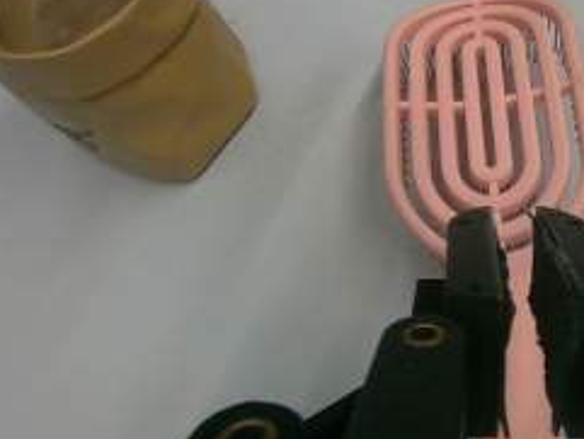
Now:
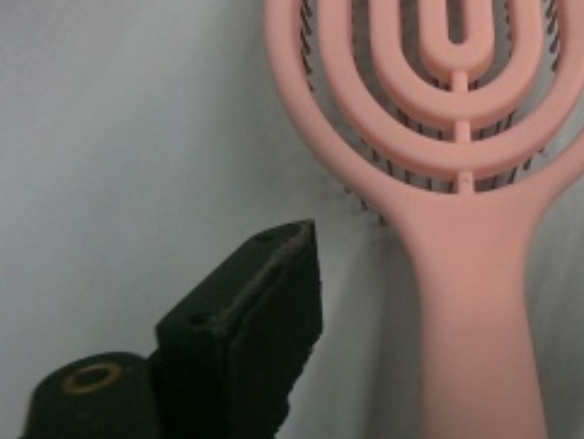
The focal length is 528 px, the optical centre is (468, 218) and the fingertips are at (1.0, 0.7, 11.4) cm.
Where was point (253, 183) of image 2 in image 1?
[375, 256]
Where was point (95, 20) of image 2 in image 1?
[283, 164]
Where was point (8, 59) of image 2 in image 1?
[239, 190]
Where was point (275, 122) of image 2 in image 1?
[386, 217]
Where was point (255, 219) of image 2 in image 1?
[378, 279]
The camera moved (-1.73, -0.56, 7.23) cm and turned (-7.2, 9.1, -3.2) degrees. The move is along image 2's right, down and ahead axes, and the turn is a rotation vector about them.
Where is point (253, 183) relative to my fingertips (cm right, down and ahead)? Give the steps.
Same point in image 1: (375, 256)
Lens distortion: small
With the camera's turn undone = (375, 256) rotated by (7.2, -9.1, 3.2) degrees = (285, 182)
Disparity in x = 285 - 253 = 32 px
Pixels from centre = 285 - 468 = -183 px
Depth = (focal length * move right - pixels from centre * move ahead) / disparity = (528 * (-1.73) - (-183) * 7.23) / 32 = (-913.44 - (-1323.09)) / 32 = 409.65 / 32 = 12.8 cm
Right of the camera = (x - centre x) * depth / focal length = (253 - 468) * 12.8 / 528 = -5.2 cm
Down from the camera = (y - centre y) * depth / focal length = (183 - 218) * 12.8 / 528 = -0.8 cm
Offset = (right, down, depth) - fingertips = (-5.2, -0.8, 12.8) - (1.0, 0.7, 11.4) = (-6.2, -1.5, 1.4) cm
Would the fingertips close on that exact spot? no
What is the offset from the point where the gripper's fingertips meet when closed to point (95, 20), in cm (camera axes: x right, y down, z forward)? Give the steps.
Same point in image 1: (283, 164)
Lens distortion: small
With the camera's turn undone = (283, 164) rotated by (7.2, -9.1, 3.2) degrees = (182, 75)
Disparity in x = 182 - 95 = 87 px
Pixels from centre = 182 - 468 = -286 px
Depth = (focal length * move right - pixels from centre * move ahead) / disparity = (528 * (-1.73) - (-286) * 7.23) / 87 = (-913.44 - (-2067.78)) / 87 = 1154.34 / 87 = 13.3 cm
Right of the camera = (x - centre x) * depth / focal length = (95 - 468) * 13.3 / 528 = -9.4 cm
Down from the camera = (y - centre y) * depth / focal length = (20 - 218) * 13.3 / 528 = -5.0 cm
Offset = (right, down, depth) - fingertips = (-9.4, -5.0, 13.3) - (1.0, 0.7, 11.4) = (-10.4, -5.7, 1.9) cm
Would the fingertips close on that exact spot? no
